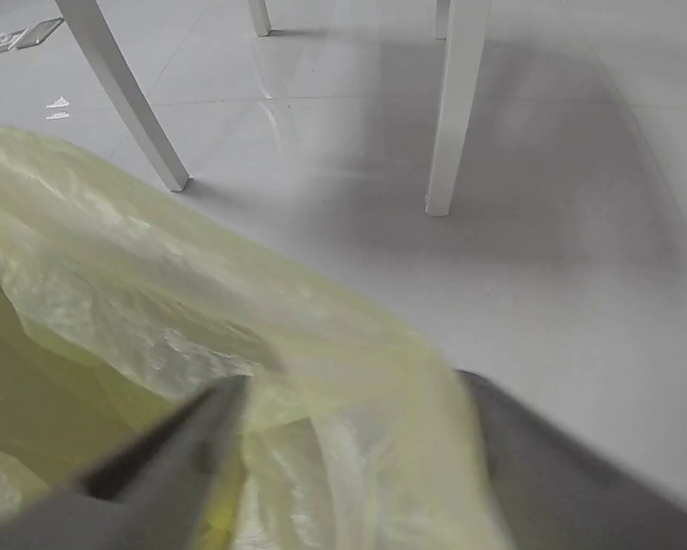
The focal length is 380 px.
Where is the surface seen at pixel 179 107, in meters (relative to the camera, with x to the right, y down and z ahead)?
(-0.268, -0.259, 0.544)

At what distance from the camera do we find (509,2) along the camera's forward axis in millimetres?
601

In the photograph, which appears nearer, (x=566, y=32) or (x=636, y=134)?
(x=636, y=134)

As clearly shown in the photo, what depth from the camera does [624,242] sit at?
373 mm

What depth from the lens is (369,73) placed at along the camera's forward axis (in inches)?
20.98

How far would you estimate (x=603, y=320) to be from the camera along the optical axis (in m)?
0.344

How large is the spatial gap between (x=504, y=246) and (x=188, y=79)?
0.570m

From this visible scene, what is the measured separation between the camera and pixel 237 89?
0.546m

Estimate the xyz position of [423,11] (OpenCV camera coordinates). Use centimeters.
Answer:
(15.5, -49.1, 60.2)

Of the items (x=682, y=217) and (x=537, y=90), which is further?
(x=537, y=90)

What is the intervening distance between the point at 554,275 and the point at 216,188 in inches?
15.97

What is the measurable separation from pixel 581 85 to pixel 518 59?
0.365 ft

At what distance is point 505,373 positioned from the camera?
0.339 metres

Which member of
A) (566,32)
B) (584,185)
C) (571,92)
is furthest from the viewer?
(566,32)

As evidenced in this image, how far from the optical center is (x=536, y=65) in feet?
1.669

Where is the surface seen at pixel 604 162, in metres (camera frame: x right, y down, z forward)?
(0.339, -0.130, 0.419)

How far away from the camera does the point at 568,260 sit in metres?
0.374

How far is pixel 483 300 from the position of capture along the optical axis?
37.0cm

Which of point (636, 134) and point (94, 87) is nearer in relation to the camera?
point (636, 134)

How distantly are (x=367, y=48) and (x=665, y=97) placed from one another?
51.2cm

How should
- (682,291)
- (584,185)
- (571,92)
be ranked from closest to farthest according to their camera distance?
(682,291), (584,185), (571,92)

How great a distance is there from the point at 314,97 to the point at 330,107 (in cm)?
3.7

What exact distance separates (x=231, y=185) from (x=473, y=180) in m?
0.299
